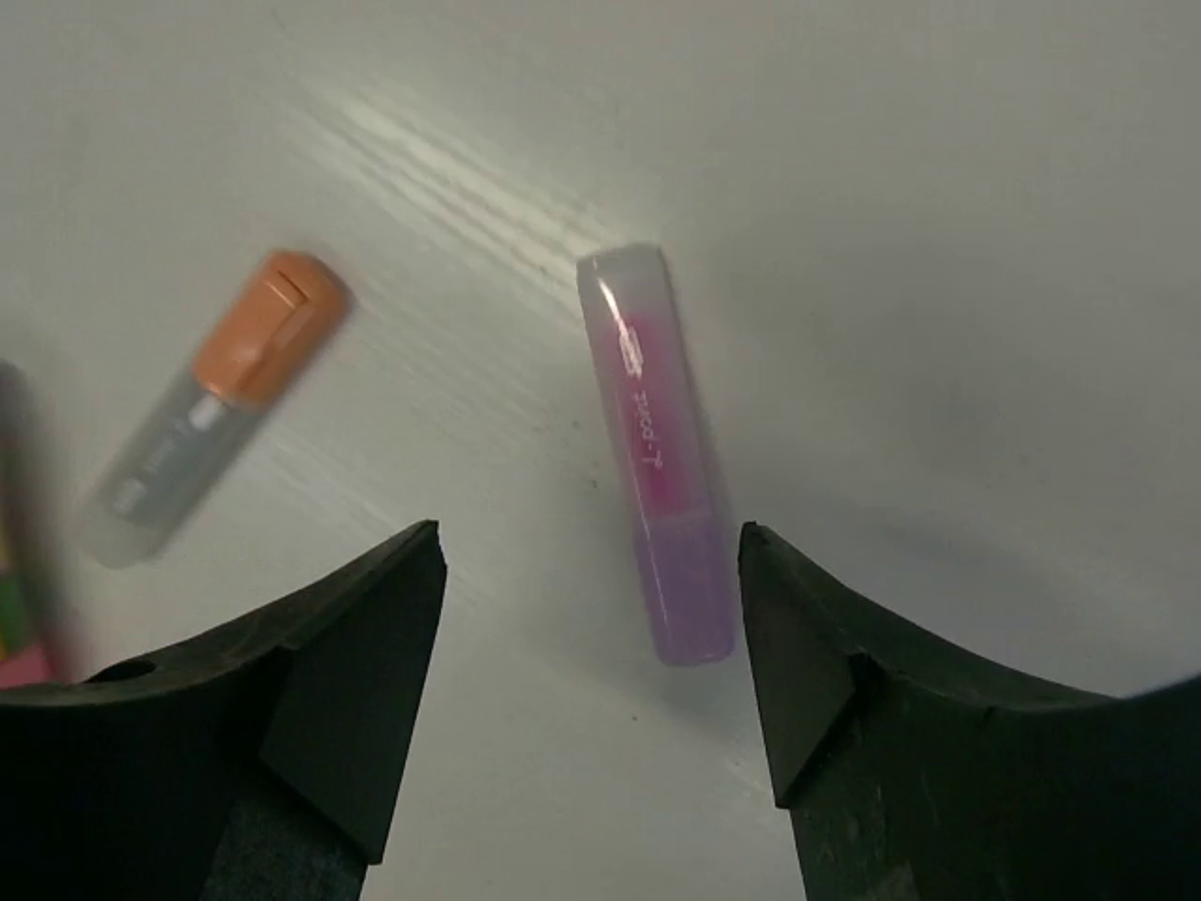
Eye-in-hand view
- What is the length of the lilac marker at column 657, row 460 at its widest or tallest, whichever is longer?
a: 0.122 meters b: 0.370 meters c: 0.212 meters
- a
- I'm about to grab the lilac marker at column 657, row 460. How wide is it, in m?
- 0.028 meters
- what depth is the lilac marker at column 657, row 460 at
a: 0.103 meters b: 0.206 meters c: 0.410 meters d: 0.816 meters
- b
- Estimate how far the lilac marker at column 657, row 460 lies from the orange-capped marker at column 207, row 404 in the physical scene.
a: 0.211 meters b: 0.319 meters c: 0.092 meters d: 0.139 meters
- d
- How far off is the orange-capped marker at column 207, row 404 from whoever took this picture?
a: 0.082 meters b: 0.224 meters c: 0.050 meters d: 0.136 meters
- b
